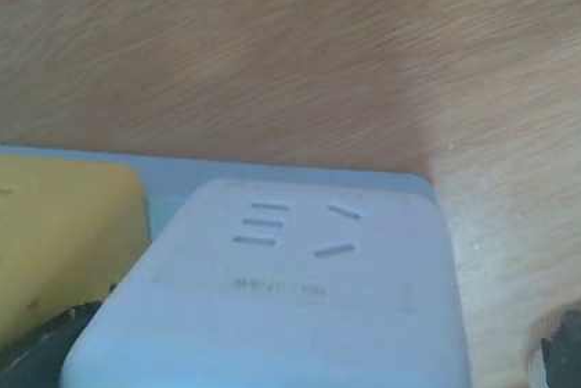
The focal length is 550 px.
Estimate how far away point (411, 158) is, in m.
0.15
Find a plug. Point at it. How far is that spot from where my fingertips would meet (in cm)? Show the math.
Where the fingertips would meet: at (328, 338), depth ≈ 9.5 cm
Plug: at (281, 342), depth ≈ 7.3 cm
Forward = object depth − fingertip depth = 7.3 − 9.5 = -2.2 cm
Right of the fingertips ≈ -0.7 cm
Down from the fingertips ≈ -0.7 cm
Straight-line distance = √(forward² + right² + down²) = √((-2.2)² + (-0.7)² + (-0.7)²) = 2.4 cm
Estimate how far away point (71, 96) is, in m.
0.15
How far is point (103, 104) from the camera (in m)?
0.15
